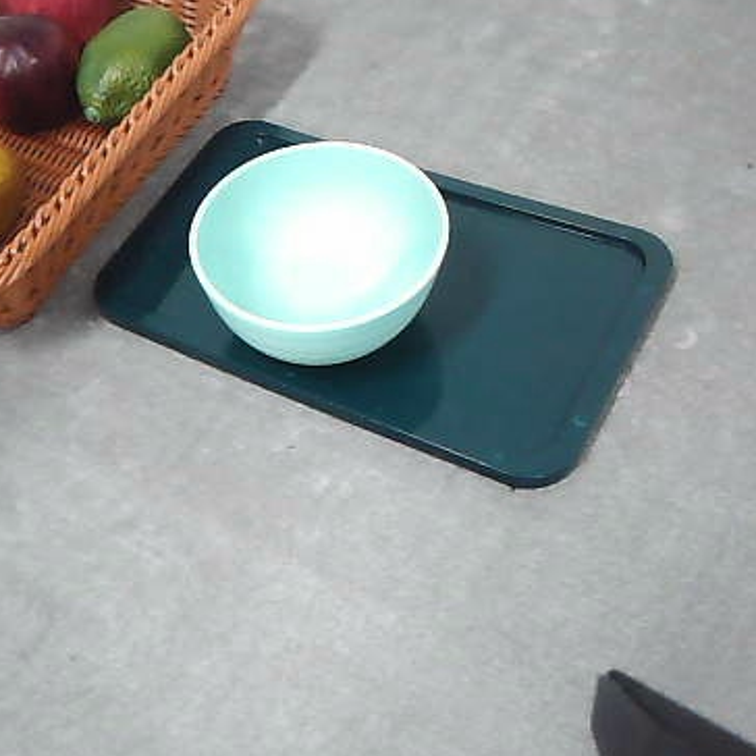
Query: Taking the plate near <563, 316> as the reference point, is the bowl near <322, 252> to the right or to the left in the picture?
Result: left
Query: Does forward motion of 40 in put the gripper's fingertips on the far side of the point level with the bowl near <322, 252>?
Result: yes
